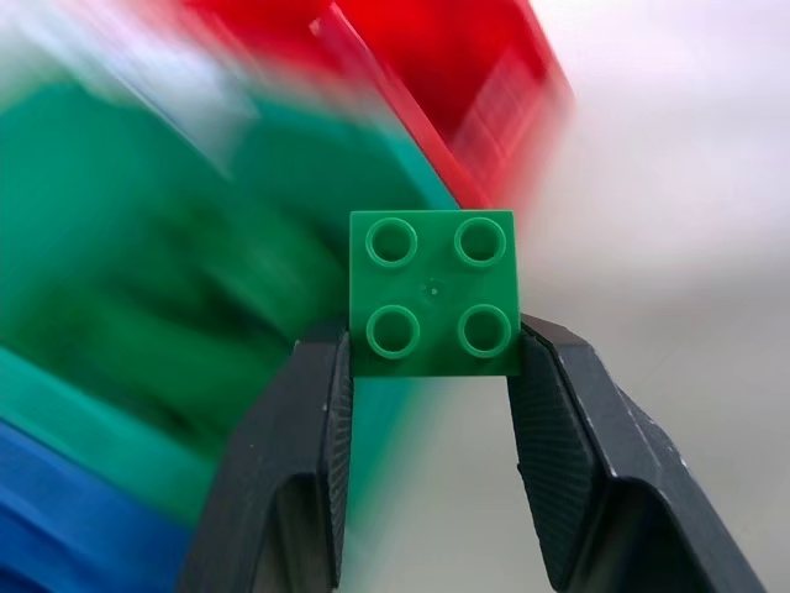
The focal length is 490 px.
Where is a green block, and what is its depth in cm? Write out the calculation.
Location: (435, 278)
Edges: (350, 294), (516, 292)
Size in pixels = sqrt((516 - 350)^2 + (294 - 292)^2) = 166 px
Actual size ≈ 3.0 cm
Distance from the camera = focal length * actual size / size in pixels = 490 * 3.0 / 166 = 8.9 cm
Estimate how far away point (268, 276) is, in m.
0.174
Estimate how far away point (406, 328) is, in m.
0.087
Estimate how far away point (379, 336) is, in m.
0.087
